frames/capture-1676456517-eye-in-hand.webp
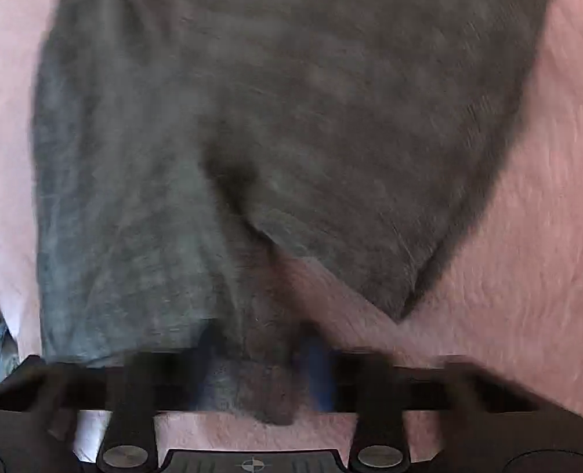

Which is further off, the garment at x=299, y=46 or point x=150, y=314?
point x=150, y=314
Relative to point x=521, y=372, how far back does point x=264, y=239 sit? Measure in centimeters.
4.9 centimetres
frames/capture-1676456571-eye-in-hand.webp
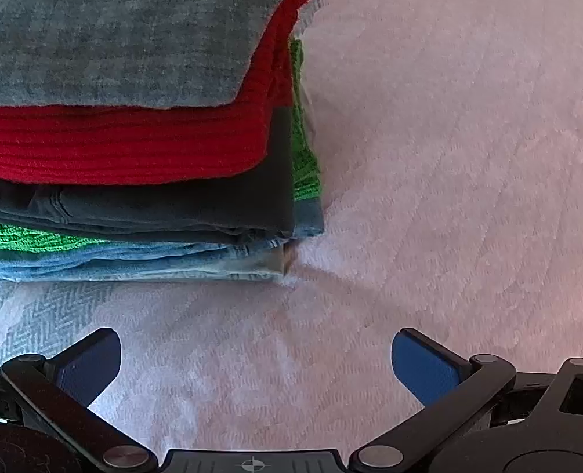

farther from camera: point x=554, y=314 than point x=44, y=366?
yes
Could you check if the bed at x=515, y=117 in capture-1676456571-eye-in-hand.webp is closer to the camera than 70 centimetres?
yes
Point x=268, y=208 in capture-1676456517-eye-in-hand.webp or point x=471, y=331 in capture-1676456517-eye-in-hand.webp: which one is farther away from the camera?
point x=268, y=208 in capture-1676456517-eye-in-hand.webp
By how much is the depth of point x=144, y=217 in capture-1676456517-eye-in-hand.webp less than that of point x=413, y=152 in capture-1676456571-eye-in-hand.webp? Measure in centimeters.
14.8 centimetres
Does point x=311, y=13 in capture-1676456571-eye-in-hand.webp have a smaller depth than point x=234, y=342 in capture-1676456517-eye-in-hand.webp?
no
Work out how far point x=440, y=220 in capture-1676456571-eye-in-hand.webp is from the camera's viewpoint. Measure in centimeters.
33.5 centimetres
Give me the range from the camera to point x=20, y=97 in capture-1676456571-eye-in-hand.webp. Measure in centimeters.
15.6 centimetres
